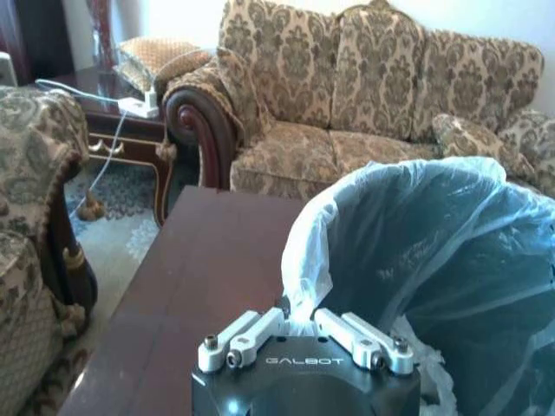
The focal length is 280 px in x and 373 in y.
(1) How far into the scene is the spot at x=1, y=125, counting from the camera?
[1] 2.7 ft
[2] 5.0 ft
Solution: [1] 2.7 ft
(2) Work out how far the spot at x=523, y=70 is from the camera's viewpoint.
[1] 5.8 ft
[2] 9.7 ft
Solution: [1] 5.8 ft
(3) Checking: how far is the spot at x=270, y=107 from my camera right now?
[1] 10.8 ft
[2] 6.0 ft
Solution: [2] 6.0 ft
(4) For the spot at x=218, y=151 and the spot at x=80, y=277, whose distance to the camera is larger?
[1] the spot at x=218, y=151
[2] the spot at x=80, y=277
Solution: [1] the spot at x=218, y=151
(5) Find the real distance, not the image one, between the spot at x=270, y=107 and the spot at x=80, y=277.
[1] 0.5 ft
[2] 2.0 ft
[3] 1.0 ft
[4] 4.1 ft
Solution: [4] 4.1 ft
